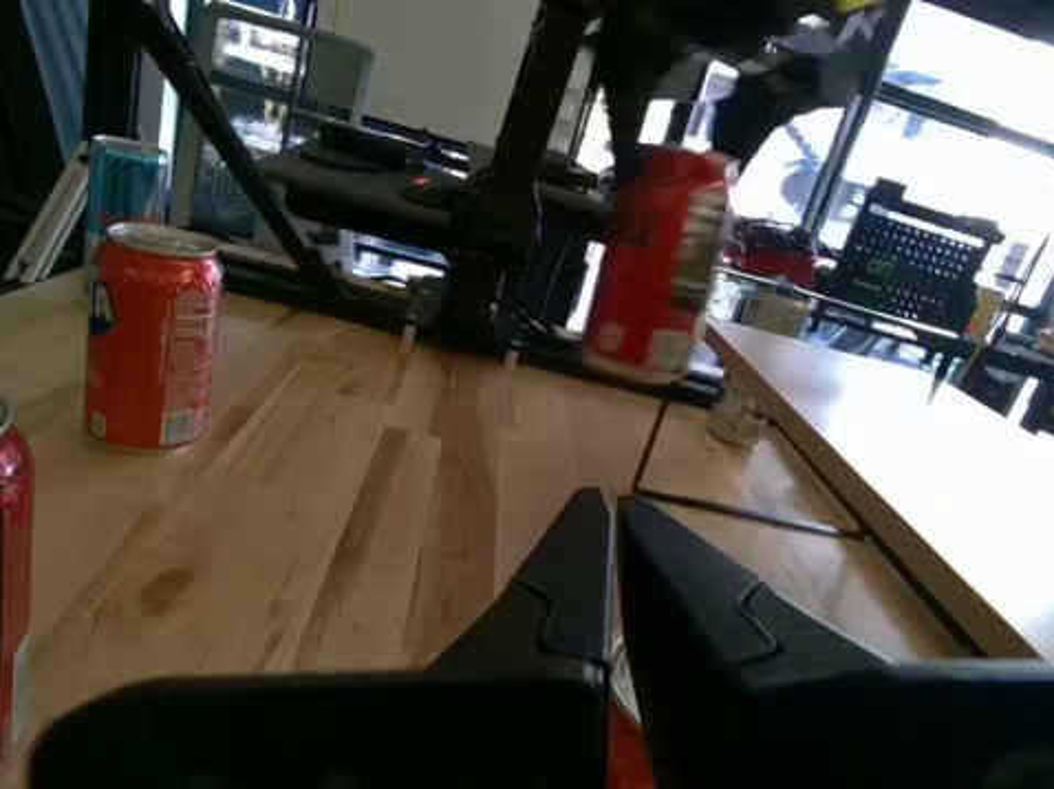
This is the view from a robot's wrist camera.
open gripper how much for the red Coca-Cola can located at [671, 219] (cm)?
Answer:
Looks like 5.7 cm.
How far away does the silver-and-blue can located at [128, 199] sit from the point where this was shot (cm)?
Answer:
About 57.4 cm from the camera.
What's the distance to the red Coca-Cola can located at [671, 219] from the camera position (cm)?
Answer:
37.1 cm or so.
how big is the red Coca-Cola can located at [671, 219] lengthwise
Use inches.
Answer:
4.8 in.
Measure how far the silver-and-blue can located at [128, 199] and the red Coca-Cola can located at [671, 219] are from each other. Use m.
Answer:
approx 0.461 m
